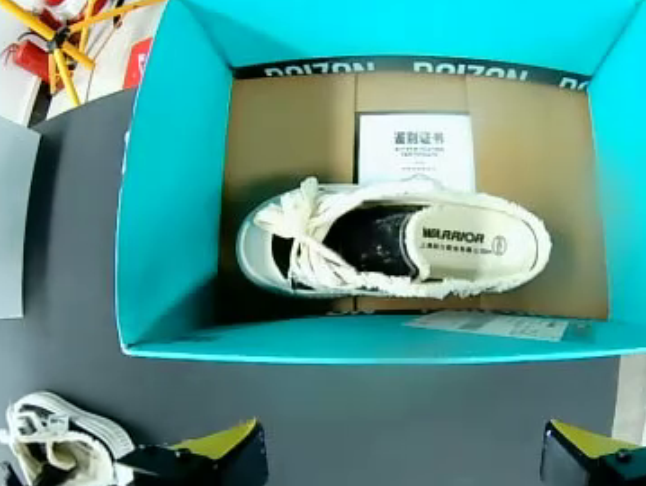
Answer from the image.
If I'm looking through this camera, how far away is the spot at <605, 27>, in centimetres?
About 22.6 centimetres from the camera.
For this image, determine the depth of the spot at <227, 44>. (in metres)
0.337 metres.
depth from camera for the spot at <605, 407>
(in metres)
I'd say 0.276 metres.
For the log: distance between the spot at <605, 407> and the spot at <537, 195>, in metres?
Looks like 0.231 metres.
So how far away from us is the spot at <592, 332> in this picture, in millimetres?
The spot at <592, 332> sits about 216 millimetres away.
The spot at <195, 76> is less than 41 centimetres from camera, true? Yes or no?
Yes.
